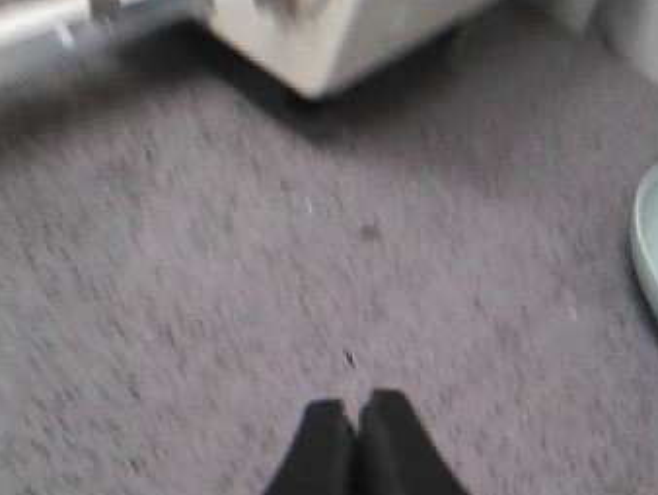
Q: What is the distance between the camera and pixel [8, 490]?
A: 26.8 centimeters
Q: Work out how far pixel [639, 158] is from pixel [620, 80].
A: 8.4 centimeters
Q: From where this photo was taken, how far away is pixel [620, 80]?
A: 58.4 centimeters
